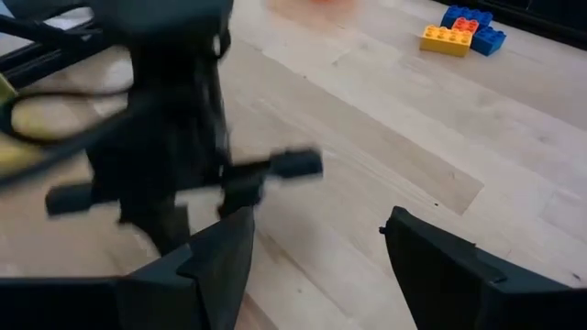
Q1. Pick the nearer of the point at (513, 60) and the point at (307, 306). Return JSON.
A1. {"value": "point at (307, 306)"}

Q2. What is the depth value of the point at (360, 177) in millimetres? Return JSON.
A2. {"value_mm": 311}

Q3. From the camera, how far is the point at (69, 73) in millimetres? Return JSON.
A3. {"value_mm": 453}

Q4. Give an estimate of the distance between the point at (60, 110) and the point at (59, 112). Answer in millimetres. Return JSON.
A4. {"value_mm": 3}

